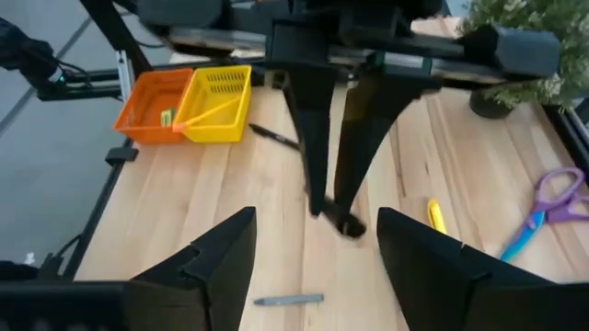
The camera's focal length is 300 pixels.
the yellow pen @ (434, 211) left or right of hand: right
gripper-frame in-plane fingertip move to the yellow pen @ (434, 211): 18.4 centimeters to the right; 14.3 centimeters down
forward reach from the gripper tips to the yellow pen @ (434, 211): 26.2 centimeters
